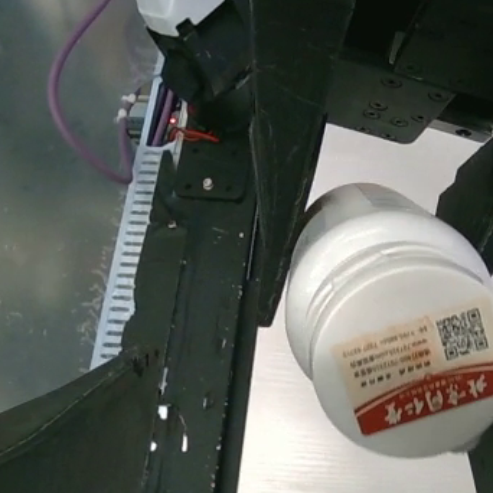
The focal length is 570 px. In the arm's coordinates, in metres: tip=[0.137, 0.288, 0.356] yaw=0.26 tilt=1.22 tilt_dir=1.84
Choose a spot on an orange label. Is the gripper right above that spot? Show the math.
Orange label: at (440, 362)
Where the gripper would land: (305, 364)
Gap right in the image: about 0.028 m
Gap up in the image: about -0.009 m
Image right, in the arm's axes = (cos(yaw), sin(yaw)) = (cos(0.26), sin(0.26)) = (0.966, 0.257)
Image up, in the arm's axes = (-sin(yaw), cos(yaw)) = (-0.257, 0.966)
Move = gap right * image right + gap up * image up = 0.028 * (0.966, 0.257) + (-0.009) * (-0.257, 0.966) = (0.029, -0.001) m
Target = tip + move = (0.137, 0.288) + (0.029, -0.001) = (0.166, 0.287) m
Length of the move = sqrt(0.029^2 + (-0.001)^2) = 0.029 m
Lined up (within 0.02 m)? 0.029 >= 0.02, so no
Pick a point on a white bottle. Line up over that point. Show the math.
White bottle: at (402, 336)
Where the gripper would land: (305, 364)
Gap right in the image: about 0.020 m
Gap up in the image: about -0.005 m (measured parallel to the ground, though from here the point appears above the landing spot)
Image right, in the arm's axes = (cos(yaw), sin(yaw)) = (cos(0.26), sin(0.26)) = (0.966, 0.257)
Image up, in the arm's axes = (-sin(yaw), cos(yaw)) = (-0.257, 0.966)
Move = gap right * image right + gap up * image up = 0.020 * (0.966, 0.257) + (-0.005) * (-0.257, 0.966) = (0.021, 0.000) m
Target = tip + move = (0.137, 0.288) + (0.021, 0.000) = (0.158, 0.288) m
Length of the move = sqrt(0.021^2 + 0.000^2) = 0.021 m
Lined up already (within 0.02 m)? 0.021 >= 0.02, so no
